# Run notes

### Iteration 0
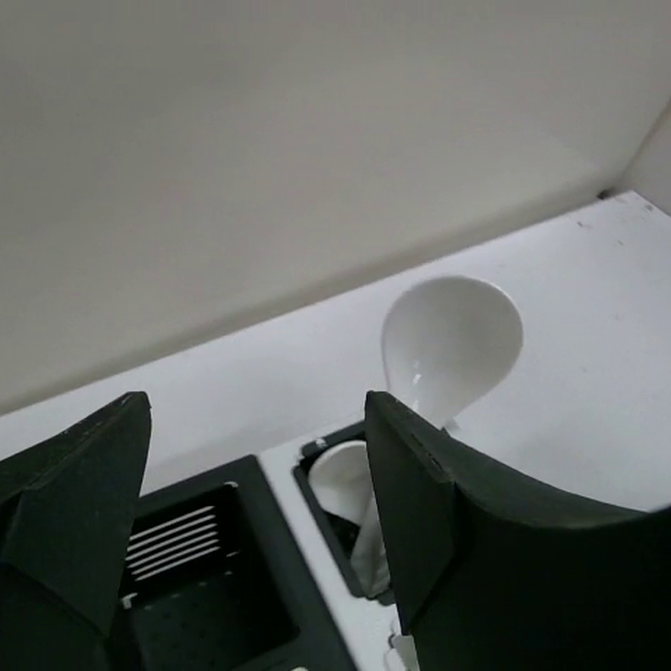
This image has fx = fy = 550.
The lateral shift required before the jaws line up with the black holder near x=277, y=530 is 0.3 inches right.
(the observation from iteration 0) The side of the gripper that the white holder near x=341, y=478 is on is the right.

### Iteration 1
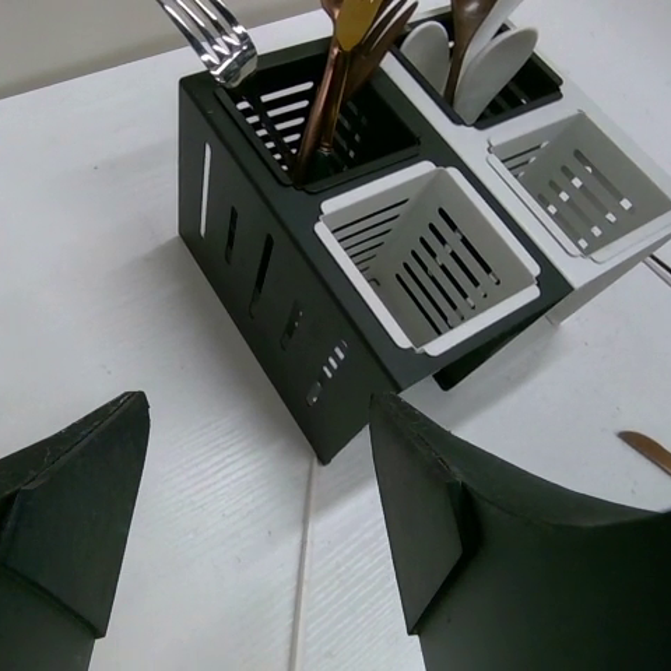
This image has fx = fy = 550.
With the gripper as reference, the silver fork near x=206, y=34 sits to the left.
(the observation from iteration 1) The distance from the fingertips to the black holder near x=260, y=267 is 5.6 inches.

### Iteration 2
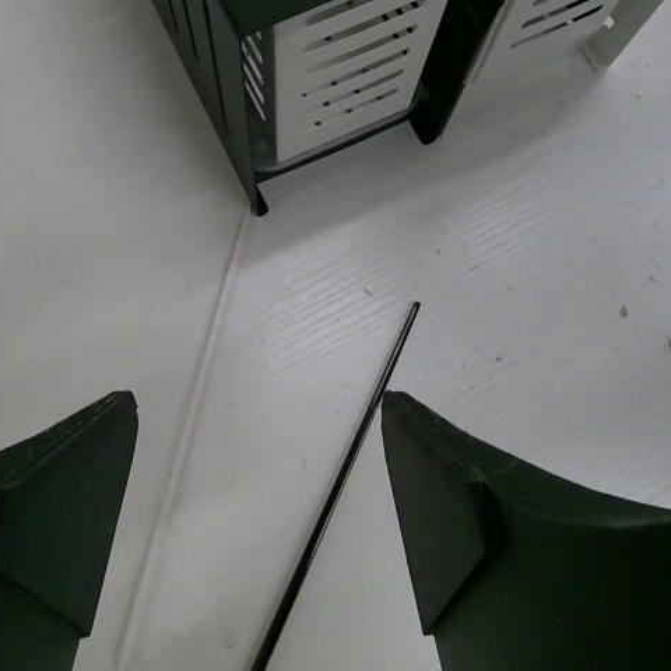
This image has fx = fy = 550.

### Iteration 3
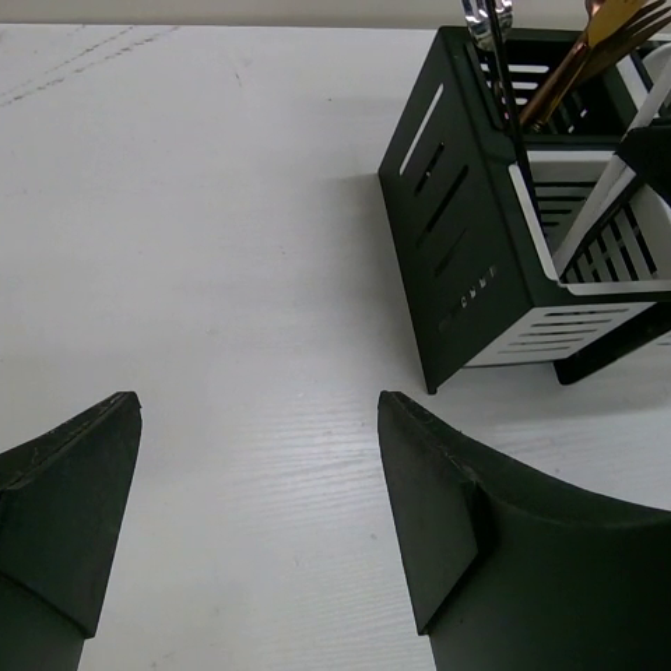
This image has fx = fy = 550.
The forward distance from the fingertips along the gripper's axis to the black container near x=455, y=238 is 6.5 inches.
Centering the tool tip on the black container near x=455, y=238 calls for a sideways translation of 4.3 inches right.
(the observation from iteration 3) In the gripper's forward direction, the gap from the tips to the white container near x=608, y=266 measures 6.2 inches.
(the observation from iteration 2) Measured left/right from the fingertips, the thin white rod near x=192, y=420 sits 1.4 inches left.
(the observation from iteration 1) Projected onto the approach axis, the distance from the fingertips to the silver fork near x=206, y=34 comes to 7.7 inches.
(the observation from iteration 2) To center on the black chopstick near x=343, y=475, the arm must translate right.
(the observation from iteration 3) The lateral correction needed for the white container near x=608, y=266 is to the right.
